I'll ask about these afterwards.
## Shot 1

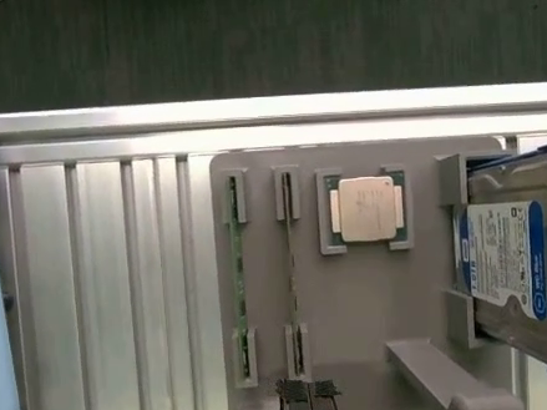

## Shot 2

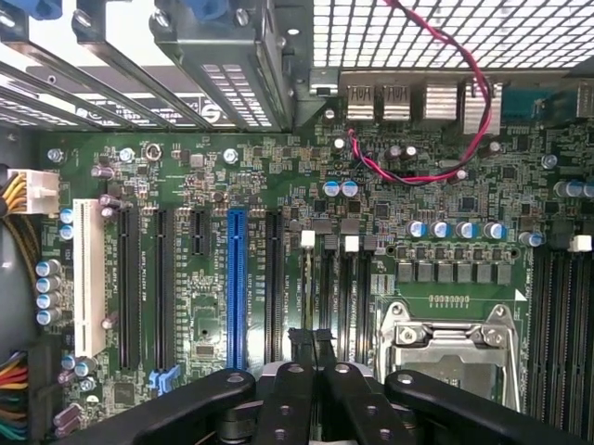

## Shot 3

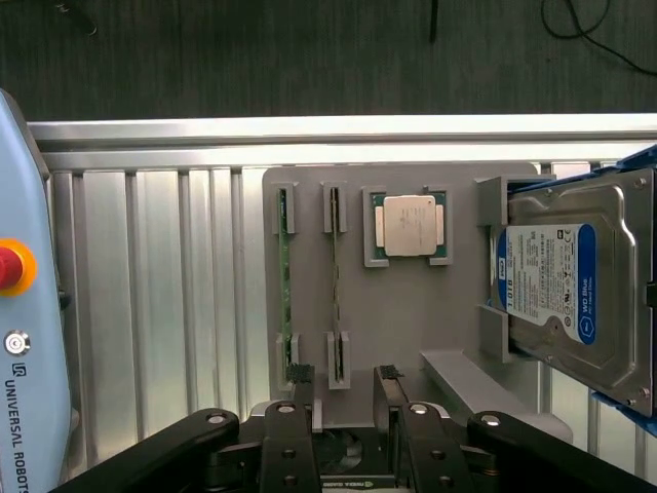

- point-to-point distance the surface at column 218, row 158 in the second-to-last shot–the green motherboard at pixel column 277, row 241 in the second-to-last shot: 57 mm.
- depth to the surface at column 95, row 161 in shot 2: 205 mm.
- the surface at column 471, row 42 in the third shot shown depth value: 1163 mm.
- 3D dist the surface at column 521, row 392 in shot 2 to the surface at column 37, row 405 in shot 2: 262 mm.
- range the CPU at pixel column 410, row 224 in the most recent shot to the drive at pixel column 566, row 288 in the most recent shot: 110 mm.
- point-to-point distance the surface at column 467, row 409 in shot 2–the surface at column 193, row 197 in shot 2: 164 mm.
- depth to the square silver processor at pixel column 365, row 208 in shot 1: 332 mm.
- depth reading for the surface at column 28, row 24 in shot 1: 1215 mm.
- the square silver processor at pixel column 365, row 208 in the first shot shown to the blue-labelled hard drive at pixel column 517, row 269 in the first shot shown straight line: 108 mm.
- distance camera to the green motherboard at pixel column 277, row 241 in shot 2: 198 mm.
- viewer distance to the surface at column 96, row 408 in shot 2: 212 mm.
